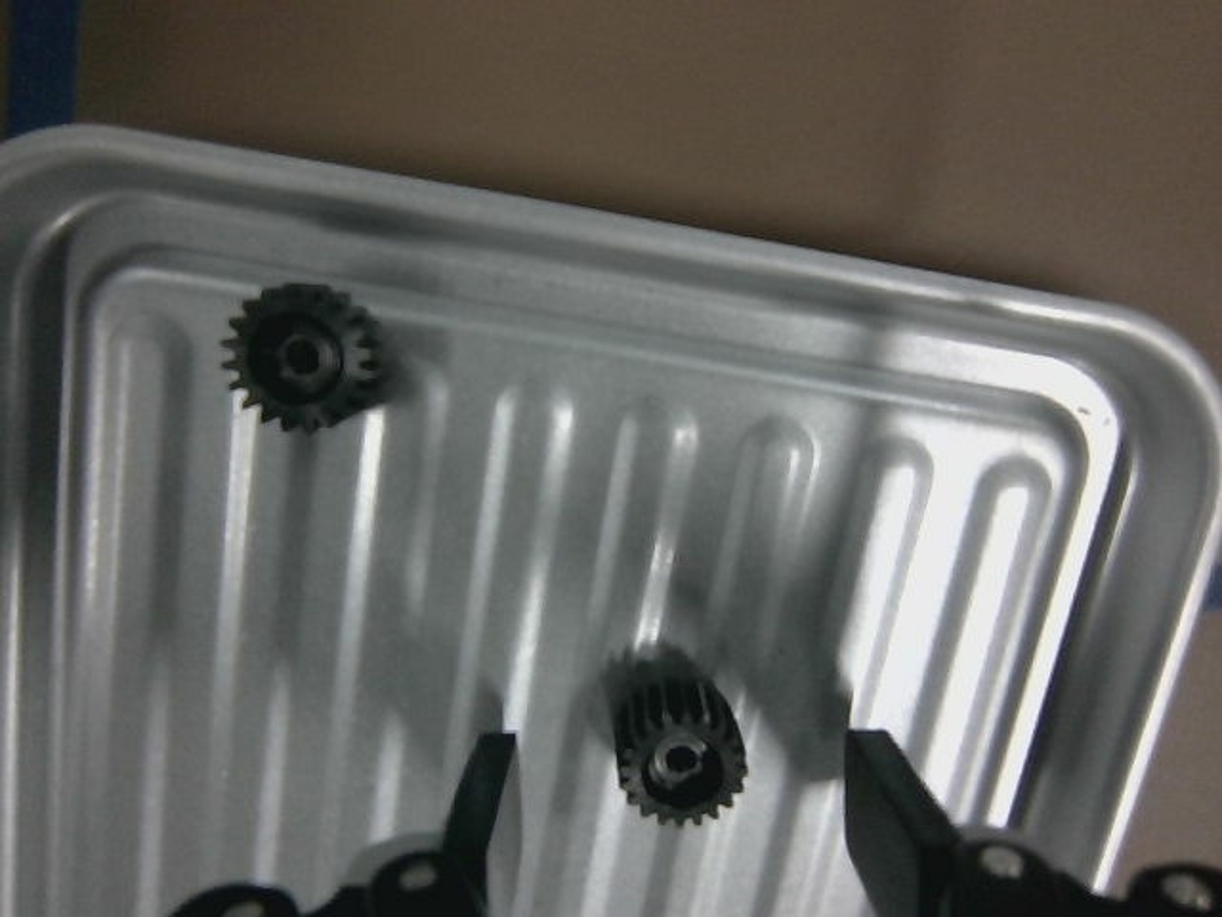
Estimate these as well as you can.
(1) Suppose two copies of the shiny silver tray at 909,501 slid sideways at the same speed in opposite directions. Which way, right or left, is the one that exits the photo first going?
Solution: Right.
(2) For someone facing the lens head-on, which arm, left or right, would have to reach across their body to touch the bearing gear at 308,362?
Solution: Left.
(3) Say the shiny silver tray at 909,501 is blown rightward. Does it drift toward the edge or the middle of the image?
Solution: The edge.
